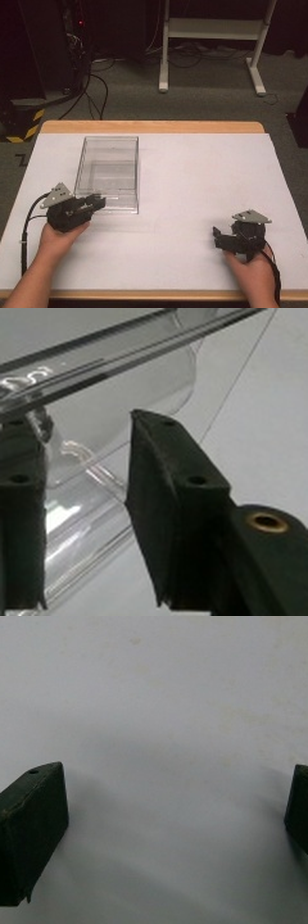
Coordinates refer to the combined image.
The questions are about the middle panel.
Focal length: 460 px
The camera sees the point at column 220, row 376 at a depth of seventeen centimetres.
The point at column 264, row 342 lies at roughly forty-three centimetres from the camera.
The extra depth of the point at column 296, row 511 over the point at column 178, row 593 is eighteen centimetres.
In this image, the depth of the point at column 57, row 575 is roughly eighteen centimetres.
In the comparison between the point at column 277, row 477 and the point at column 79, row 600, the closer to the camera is the point at column 79, row 600.
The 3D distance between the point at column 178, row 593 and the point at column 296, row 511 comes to nineteen centimetres.
